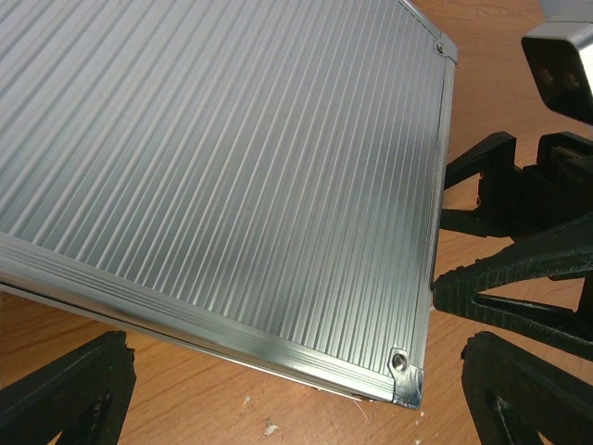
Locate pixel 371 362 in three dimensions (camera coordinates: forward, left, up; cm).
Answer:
(12.4, -2.7, -4.8)

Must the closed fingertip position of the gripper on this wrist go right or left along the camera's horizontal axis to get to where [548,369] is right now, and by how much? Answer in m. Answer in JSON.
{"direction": "right", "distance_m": 0.047}

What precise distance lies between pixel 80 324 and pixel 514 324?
17.4cm

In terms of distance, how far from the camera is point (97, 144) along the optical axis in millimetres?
107

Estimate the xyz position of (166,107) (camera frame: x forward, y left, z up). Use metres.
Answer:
(0.122, 0.043, 0.039)

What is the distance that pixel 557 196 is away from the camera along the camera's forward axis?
18.8 centimetres

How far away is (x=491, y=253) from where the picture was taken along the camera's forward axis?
29.9 centimetres

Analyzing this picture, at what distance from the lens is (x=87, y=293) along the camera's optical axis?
0.095m

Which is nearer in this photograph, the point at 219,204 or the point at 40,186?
the point at 40,186

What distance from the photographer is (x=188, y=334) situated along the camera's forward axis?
107mm

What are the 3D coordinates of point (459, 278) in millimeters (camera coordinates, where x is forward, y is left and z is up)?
(147, -67, -22)

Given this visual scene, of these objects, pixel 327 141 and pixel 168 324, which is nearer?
pixel 168 324

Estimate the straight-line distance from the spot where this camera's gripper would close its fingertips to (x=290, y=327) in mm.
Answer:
16

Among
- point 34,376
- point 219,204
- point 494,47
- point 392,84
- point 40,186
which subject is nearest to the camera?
point 34,376

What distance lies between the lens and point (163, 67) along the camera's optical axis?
0.409 ft

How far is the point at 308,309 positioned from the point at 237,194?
46mm

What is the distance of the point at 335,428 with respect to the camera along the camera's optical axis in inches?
7.21

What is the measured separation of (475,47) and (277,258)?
1.235 ft

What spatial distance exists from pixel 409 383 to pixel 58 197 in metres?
0.128

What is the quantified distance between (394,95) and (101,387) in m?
0.166

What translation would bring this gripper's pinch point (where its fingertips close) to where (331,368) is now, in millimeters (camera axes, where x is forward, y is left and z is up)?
(20, -11, -11)

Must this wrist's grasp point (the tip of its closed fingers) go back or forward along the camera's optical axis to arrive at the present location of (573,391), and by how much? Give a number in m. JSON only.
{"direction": "back", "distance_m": 0.034}

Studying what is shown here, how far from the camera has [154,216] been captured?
11.0 centimetres

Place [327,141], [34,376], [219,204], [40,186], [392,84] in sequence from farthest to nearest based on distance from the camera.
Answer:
[392,84]
[327,141]
[219,204]
[40,186]
[34,376]

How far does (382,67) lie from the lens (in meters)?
0.178

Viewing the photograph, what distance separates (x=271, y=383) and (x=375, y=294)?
7.5cm

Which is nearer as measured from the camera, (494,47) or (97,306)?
(97,306)
